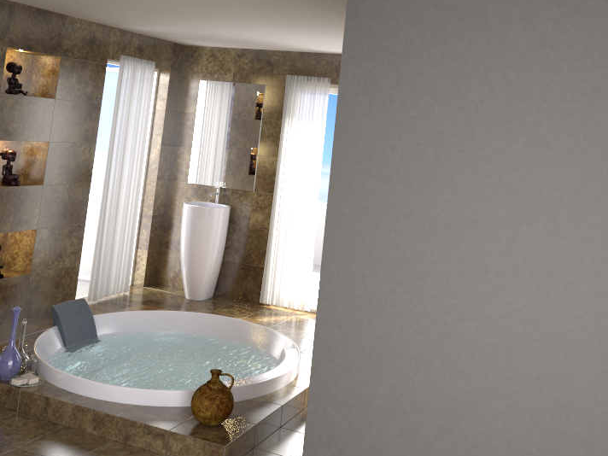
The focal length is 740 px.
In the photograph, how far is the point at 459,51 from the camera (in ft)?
9.31

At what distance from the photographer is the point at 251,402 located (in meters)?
4.74

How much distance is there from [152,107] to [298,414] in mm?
3936

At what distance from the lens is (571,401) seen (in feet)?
9.20

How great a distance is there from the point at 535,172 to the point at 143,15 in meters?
3.89

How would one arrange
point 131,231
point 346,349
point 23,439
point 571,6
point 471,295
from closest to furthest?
point 571,6 → point 471,295 → point 346,349 → point 23,439 → point 131,231

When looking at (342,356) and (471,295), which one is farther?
(342,356)

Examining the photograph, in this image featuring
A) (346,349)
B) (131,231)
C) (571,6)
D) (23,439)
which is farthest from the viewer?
(131,231)

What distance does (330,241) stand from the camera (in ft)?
10.3

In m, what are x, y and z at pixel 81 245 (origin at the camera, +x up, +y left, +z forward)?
(-0.13, 1.97, 6.93)

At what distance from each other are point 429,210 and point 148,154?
5334mm

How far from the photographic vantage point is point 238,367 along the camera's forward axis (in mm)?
5480

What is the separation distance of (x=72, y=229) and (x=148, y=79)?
158cm

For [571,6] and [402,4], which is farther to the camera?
[402,4]

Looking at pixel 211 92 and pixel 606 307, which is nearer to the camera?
pixel 606 307

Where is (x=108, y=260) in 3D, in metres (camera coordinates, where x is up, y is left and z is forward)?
(-0.27, 1.81, 7.22)

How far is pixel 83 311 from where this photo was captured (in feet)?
19.1

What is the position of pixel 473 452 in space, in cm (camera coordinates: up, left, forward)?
(-80, -63, 297)

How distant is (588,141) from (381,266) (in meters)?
0.95

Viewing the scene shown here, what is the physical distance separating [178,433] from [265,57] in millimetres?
4184

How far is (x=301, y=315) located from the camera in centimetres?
735

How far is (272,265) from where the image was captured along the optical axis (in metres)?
7.49

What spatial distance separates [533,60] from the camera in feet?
8.95
